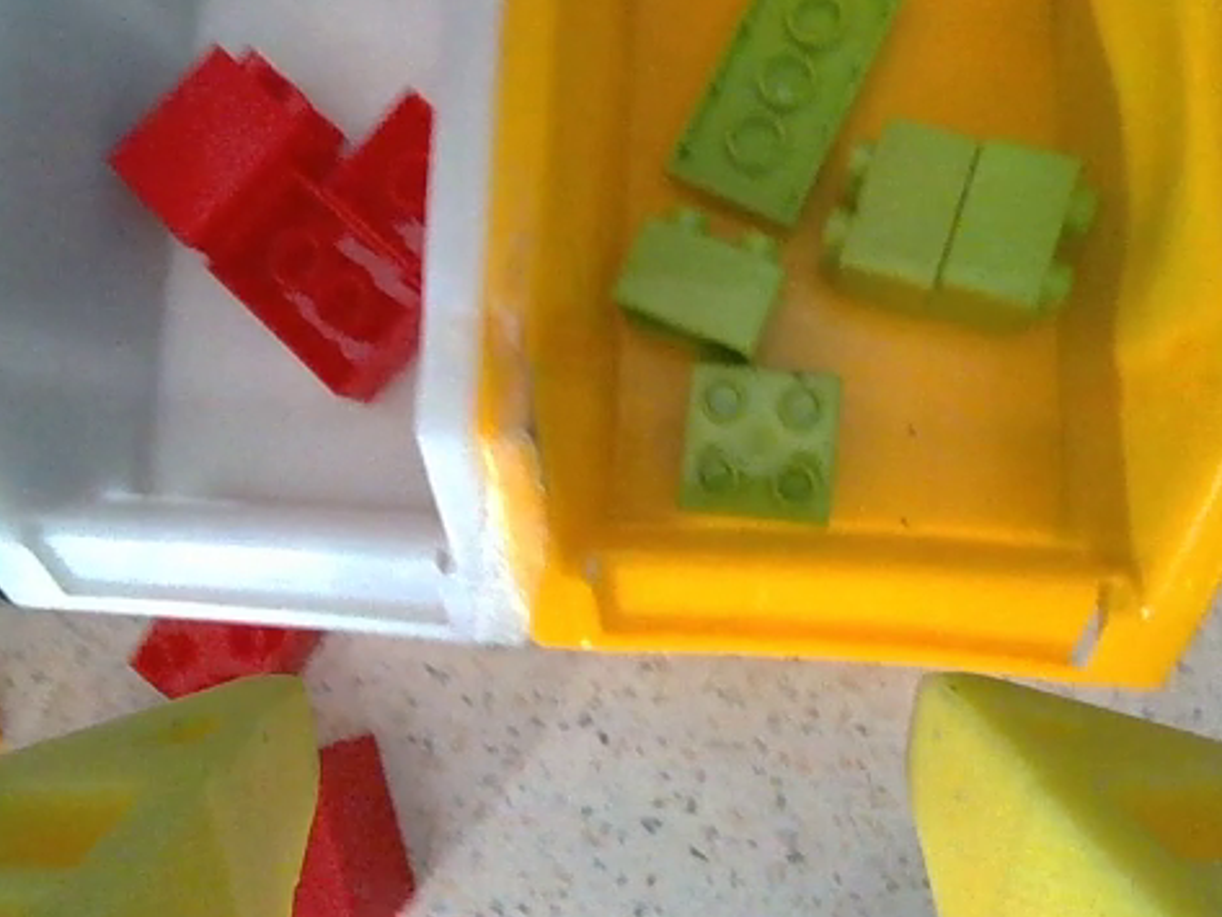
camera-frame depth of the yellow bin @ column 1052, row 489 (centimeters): 21.8
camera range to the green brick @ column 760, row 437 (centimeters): 21.1
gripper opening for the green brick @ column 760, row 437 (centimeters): 3.1
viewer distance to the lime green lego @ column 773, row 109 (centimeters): 23.2
